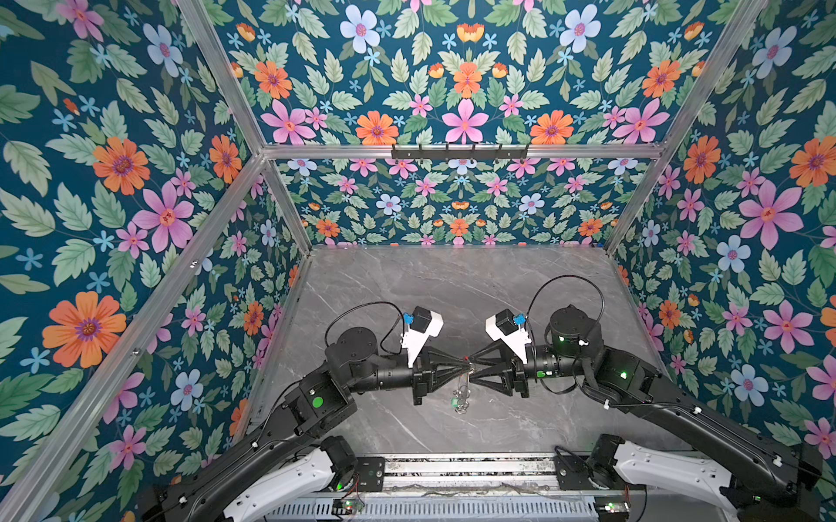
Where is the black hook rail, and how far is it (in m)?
(446, 152), 0.941 m
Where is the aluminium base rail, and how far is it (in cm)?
(508, 487), 73.7 cm
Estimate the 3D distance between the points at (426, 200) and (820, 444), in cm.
108.2
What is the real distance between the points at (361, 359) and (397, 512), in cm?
48.9
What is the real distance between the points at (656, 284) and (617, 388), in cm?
71.1
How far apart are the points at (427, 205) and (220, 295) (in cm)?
67.2
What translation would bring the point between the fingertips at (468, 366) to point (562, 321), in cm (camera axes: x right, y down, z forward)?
14.1, -8.6, -5.9
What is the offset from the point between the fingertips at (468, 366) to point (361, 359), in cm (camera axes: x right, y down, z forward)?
-15.9, -3.9, -10.6
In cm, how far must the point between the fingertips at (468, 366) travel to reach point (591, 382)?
19.6
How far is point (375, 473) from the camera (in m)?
0.754
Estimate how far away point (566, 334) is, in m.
0.474
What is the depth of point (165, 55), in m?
0.649
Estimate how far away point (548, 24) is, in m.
0.724
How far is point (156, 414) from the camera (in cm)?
63.6
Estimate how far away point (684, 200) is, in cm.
90.4
